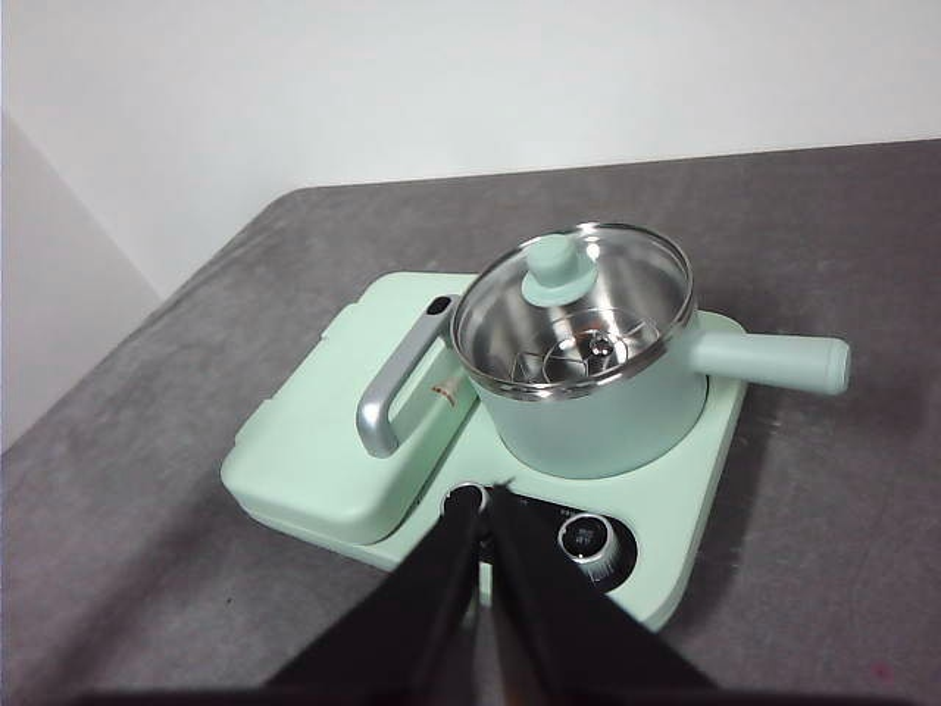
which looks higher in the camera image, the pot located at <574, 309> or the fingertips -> The pot located at <574, 309> is higher in the camera image.
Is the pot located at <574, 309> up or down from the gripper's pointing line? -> It's down.
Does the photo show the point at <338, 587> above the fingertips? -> No.
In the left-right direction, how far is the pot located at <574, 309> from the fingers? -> It's 5.8 centimetres right.
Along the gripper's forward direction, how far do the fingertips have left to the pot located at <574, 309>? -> Around 29.5 centimetres forward.
